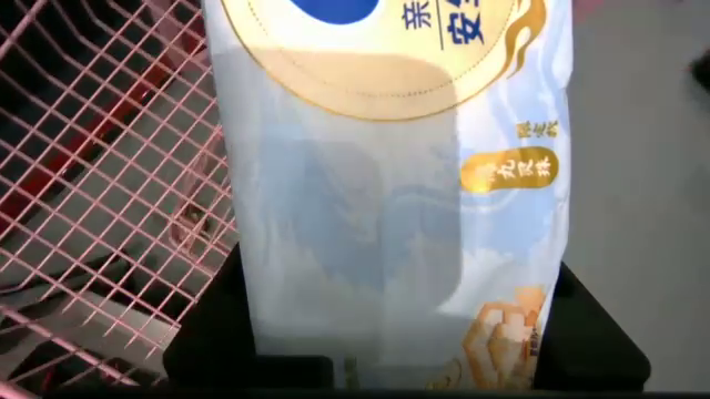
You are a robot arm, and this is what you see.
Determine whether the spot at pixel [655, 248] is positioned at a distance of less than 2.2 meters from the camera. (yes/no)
Yes
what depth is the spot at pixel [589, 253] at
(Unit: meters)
0.974 meters
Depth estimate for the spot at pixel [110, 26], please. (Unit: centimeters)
80.1 centimeters
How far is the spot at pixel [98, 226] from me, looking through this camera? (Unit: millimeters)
852 millimeters
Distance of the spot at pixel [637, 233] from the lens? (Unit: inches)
39.1 inches
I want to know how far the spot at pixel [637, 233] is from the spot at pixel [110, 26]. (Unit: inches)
56.3 inches
